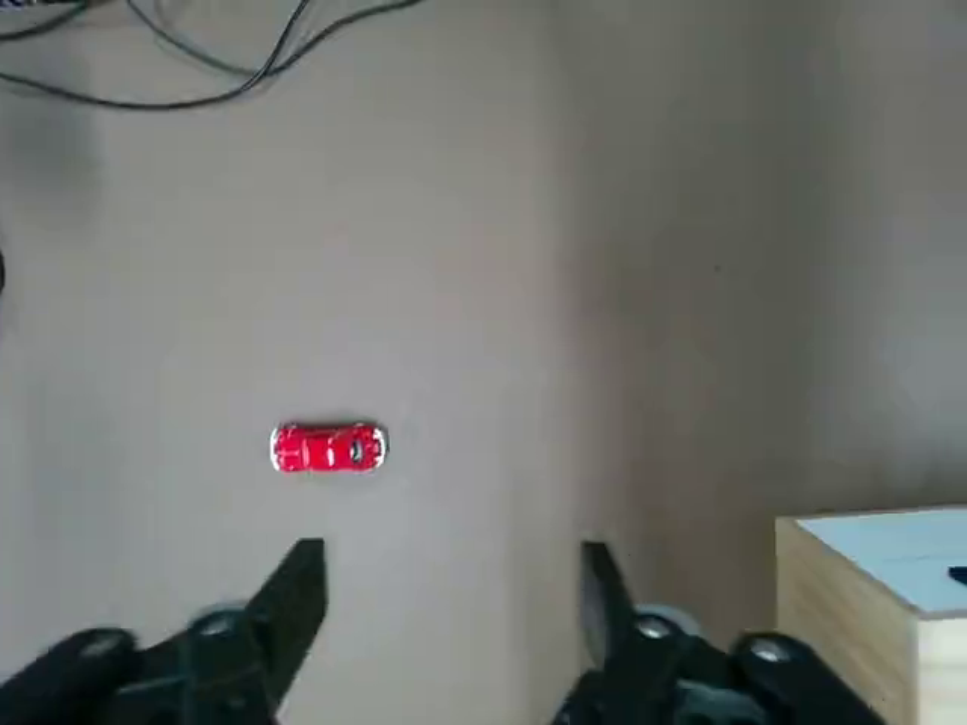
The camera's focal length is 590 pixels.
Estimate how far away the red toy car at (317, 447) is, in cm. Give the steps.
True span ≈ 11.8 cm
Endpoints: (271, 447), (387, 447)
Span in pixels = 387 - 271 = 116 px
Depth = focal length * true span / span in pixels = 590 * 11.8 / 116 = 60.0 cm
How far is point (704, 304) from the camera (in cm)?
59.0
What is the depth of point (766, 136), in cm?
57.3
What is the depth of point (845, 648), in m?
0.493
